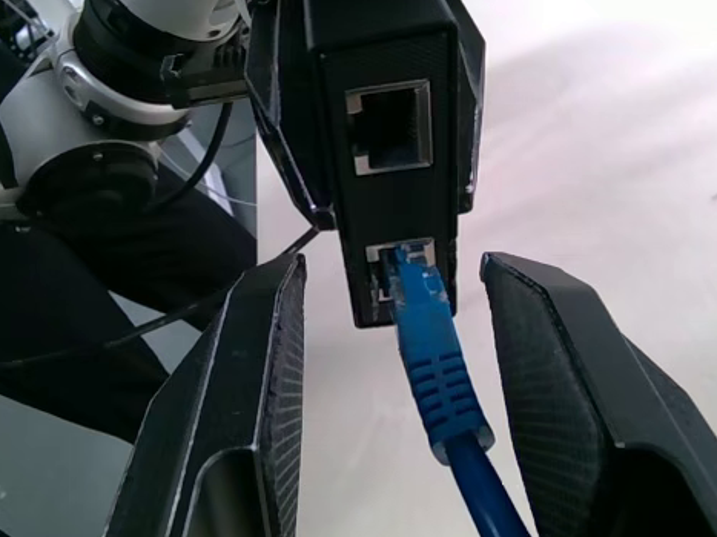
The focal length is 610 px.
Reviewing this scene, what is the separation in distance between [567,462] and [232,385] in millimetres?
38

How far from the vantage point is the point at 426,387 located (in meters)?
0.082

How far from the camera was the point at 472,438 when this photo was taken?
0.254ft

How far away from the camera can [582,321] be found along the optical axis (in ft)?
0.237

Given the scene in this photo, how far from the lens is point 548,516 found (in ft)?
0.245

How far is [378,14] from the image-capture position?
9.2cm

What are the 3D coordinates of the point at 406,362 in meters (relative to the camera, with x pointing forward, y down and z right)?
(0.087, 0.013, 0.007)

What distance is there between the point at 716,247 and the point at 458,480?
0.234 m

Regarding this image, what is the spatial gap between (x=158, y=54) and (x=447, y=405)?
0.198m

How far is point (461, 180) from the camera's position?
103mm

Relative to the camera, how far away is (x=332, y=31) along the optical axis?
9.0 cm

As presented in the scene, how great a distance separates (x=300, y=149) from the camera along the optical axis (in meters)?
0.107

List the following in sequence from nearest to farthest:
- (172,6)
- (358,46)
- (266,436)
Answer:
(266,436) < (358,46) < (172,6)

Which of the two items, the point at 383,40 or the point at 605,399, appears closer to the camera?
the point at 605,399

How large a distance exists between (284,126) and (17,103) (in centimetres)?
19.6

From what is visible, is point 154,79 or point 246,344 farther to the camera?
point 154,79

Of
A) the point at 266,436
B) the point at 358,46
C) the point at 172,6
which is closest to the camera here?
the point at 266,436

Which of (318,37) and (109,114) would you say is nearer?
(318,37)

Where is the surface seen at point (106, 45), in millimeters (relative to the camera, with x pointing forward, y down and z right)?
(224, -85, -96)

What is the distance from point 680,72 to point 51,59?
0.333m

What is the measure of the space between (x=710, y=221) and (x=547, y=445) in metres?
0.241

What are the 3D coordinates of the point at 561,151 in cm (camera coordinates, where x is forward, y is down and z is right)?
(34.8, -6.8, 11.7)

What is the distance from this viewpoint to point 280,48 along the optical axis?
0.365 feet
